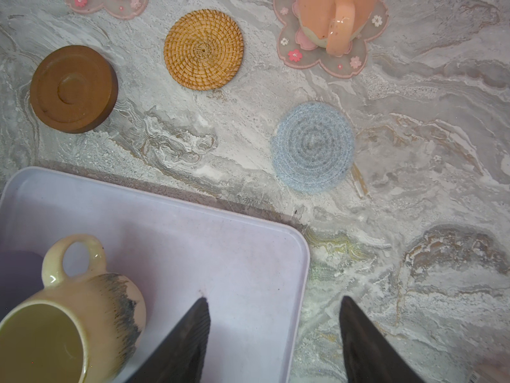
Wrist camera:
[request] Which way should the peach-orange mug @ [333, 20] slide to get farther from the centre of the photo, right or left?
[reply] Right
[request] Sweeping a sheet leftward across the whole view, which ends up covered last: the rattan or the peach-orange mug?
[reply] The rattan
